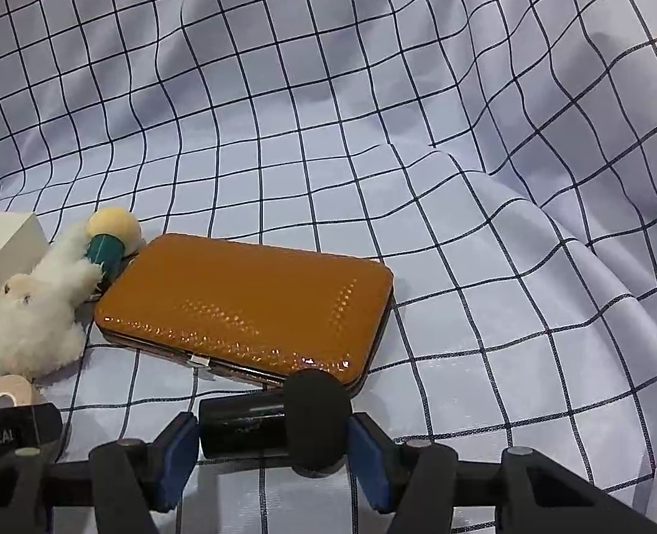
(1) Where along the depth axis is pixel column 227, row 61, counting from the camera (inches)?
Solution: Roughly 14.1 in.
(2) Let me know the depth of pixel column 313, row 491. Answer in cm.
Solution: Roughly 16.1 cm.
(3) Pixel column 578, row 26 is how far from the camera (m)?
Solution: Roughly 0.201 m.
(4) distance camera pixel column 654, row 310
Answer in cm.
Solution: Roughly 18.7 cm.
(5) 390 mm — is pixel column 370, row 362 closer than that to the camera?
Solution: Yes.
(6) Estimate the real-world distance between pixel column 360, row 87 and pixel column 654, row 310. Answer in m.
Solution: Roughly 0.275 m.
